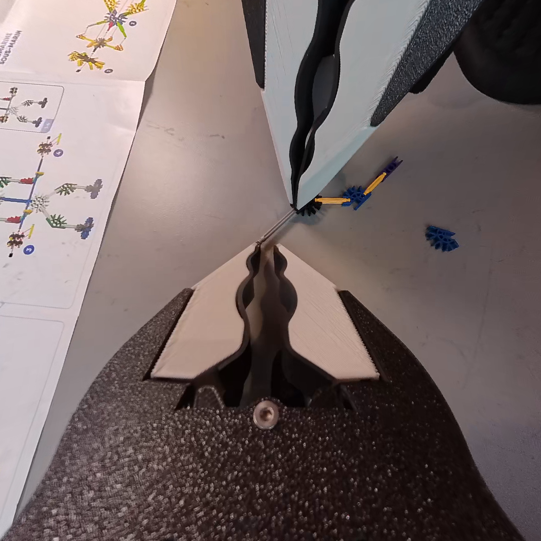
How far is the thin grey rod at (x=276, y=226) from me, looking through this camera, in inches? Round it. 6 inches
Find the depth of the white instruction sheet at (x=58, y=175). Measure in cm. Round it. 17 centimeters
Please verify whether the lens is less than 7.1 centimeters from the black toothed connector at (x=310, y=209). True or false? false
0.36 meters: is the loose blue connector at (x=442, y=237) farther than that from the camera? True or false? false
